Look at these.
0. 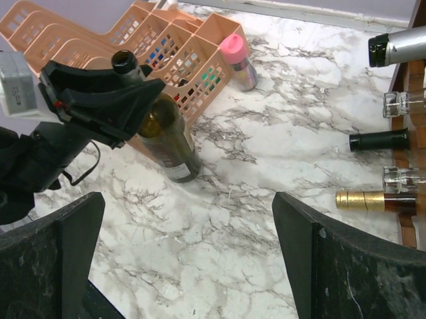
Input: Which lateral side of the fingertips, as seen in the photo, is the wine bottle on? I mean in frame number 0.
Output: right
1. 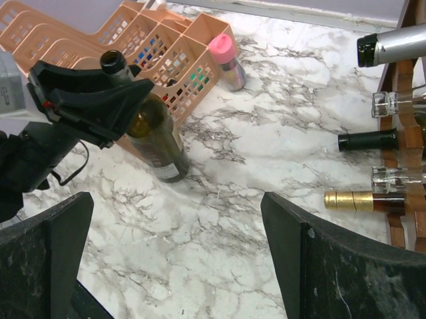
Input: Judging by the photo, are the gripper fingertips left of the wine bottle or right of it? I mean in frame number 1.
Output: left
